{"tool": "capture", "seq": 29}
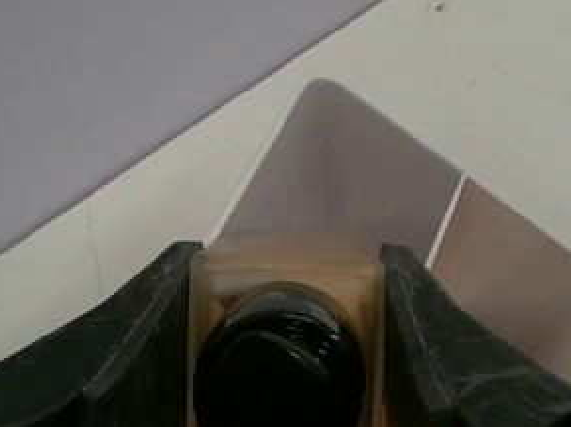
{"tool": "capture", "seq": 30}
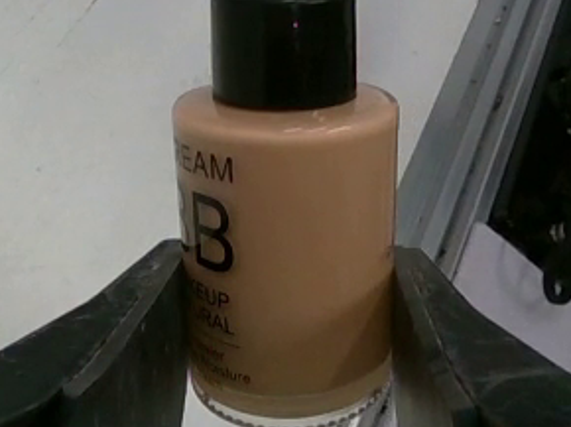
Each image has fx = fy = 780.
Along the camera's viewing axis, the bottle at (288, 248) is 11.8 cm out.
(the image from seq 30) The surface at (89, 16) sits 30.7 cm from the camera.
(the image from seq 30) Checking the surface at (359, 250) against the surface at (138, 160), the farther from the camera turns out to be the surface at (138, 160).
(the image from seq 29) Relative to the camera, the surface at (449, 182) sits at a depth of 21.4 cm.
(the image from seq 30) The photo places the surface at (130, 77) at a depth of 30.9 cm.
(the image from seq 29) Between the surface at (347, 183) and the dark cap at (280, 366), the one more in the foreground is the dark cap at (280, 366).
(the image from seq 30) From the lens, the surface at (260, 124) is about 11.4 cm away.
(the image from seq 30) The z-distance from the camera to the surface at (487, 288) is 36.8 cm.
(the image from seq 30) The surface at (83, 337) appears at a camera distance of 9.9 cm.
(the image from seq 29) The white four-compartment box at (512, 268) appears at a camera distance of 23.6 cm.
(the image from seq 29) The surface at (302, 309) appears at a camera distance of 11.8 cm.
